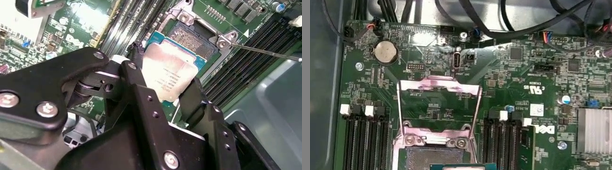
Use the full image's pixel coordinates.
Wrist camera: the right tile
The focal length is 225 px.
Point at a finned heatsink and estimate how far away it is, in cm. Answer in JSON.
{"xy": [603, 129], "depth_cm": 20.4}
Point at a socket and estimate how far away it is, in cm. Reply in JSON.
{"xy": [418, 168], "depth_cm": 20.2}
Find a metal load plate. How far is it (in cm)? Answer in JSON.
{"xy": [440, 99], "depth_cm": 21.0}
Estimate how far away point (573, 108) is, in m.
0.22
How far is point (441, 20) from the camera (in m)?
0.23
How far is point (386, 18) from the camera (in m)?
0.22
